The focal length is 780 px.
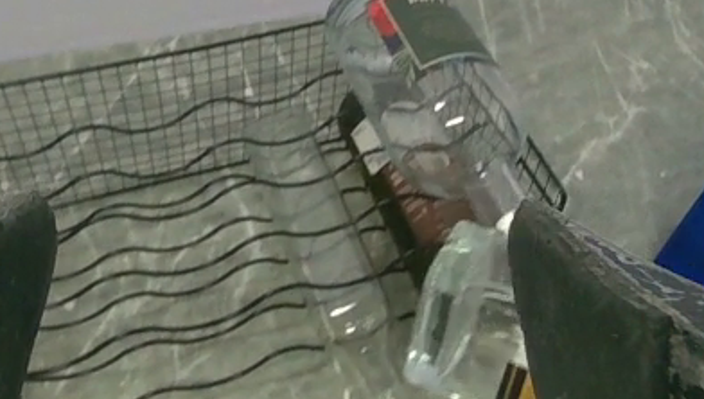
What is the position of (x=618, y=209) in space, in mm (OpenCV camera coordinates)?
(226, 7, 677)

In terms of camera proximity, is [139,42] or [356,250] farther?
[139,42]

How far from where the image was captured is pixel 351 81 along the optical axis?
0.529m

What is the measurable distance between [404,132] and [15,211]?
14.63 inches

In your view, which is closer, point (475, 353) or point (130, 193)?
point (475, 353)

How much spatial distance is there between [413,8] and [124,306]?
0.303 metres

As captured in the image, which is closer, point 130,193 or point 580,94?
point 130,193

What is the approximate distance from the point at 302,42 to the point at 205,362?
1.120 ft

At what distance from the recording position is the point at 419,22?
1.632 feet

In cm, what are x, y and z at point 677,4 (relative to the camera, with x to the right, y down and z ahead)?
(35.8, -21.5, 85.1)

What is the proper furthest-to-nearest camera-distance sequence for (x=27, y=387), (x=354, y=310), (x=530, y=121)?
(x=530, y=121)
(x=354, y=310)
(x=27, y=387)

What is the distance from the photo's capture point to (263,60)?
744mm

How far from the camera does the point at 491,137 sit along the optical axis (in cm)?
48.3

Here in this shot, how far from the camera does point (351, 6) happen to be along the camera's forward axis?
525 millimetres

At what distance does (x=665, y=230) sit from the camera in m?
0.670

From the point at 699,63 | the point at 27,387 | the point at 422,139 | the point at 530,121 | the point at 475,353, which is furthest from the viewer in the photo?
the point at 699,63

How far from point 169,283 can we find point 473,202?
0.252 meters

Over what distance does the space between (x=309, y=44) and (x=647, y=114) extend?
0.331m

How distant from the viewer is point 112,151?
26.03 inches

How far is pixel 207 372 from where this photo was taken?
559 mm

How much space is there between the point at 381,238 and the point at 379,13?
0.200 m

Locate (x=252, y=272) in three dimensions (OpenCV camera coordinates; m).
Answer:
(-0.078, 0.055, 0.609)

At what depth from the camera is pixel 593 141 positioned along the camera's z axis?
0.721m
